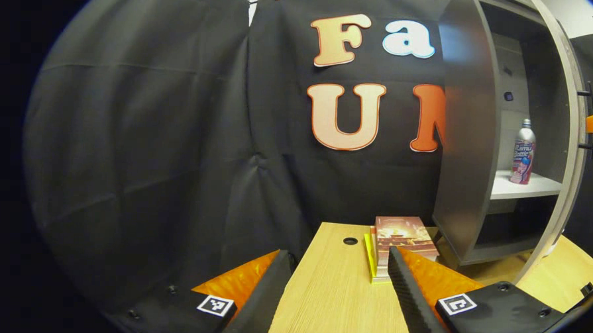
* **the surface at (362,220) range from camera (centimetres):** 28.6
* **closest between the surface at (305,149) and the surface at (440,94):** surface at (440,94)
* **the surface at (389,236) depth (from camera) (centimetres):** 18.1
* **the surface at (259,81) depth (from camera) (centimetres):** 29.3
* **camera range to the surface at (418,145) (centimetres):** 23.5
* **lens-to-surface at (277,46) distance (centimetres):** 27.7
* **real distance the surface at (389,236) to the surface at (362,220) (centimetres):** 10.6
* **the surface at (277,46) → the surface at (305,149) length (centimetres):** 18.8
